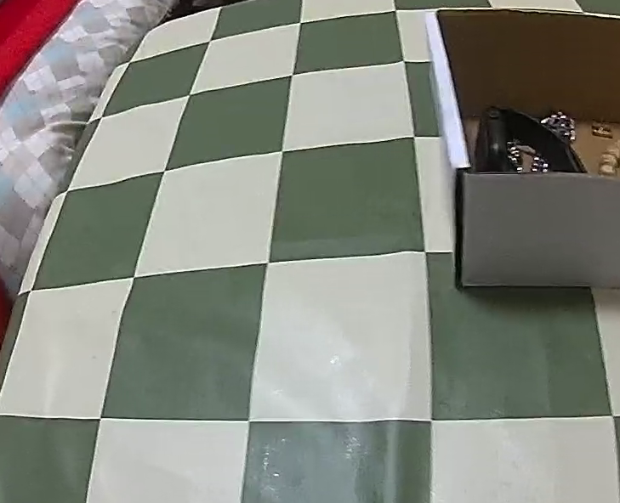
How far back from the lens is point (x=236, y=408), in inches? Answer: 8.3 inches
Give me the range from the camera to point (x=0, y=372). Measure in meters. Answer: 0.255 meters
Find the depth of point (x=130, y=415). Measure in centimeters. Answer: 22.0 centimeters
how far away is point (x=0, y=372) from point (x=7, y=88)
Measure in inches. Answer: 11.4 inches
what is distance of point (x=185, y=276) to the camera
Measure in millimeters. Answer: 261 millimeters
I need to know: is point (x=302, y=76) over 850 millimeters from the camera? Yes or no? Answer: no
